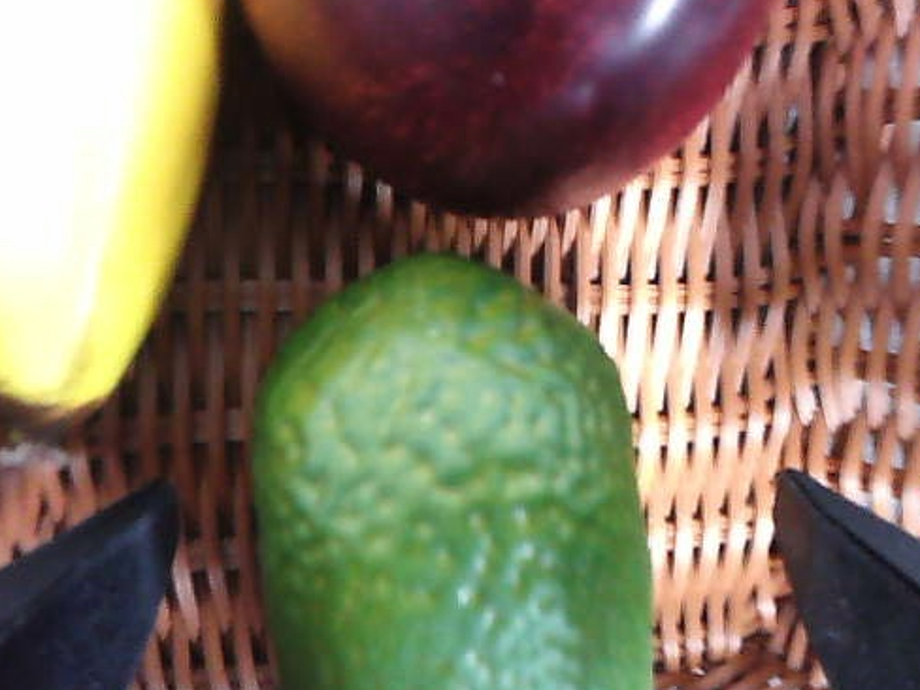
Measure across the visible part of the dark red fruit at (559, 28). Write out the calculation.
Actual size ≈ 6.1 cm
Opposite edges: (253, 28), (764, 28)
Apparent size = 764 - 253 = 511 px
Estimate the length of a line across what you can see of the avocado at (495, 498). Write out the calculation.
Actual size ≈ 4.9 cm
Opposite edges: (255, 498), (640, 498)
Apparent size = 640 - 255 = 385 px
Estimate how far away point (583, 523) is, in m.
0.100
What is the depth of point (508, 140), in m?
0.097
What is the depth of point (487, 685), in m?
0.095
